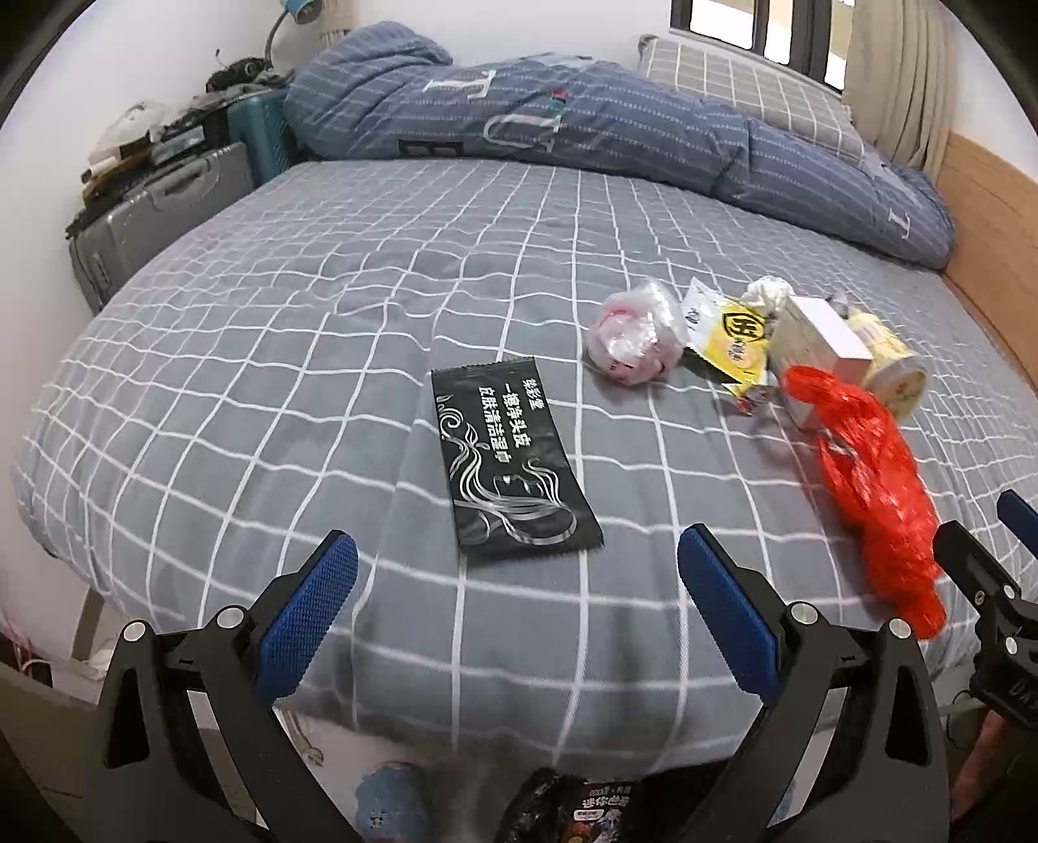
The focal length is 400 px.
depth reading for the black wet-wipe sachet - 17.2 cm
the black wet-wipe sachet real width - 5.7 cm
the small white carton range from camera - 20.1 cm
